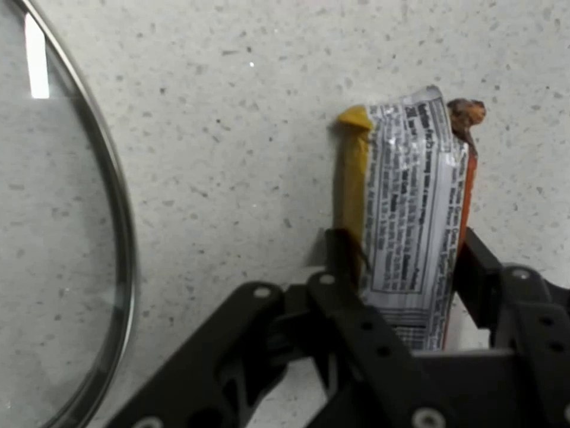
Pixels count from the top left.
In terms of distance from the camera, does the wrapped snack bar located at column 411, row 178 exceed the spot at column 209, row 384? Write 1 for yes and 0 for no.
1
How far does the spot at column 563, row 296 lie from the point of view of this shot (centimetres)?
It's roughly 12.0 cm from the lens.
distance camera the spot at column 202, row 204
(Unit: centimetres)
About 16.7 cm from the camera.
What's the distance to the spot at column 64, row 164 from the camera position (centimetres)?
I'd estimate 16.2 cm.
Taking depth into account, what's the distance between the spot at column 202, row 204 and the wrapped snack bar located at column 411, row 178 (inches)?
roughly 3.1 in
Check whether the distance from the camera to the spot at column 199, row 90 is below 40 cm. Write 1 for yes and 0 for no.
1
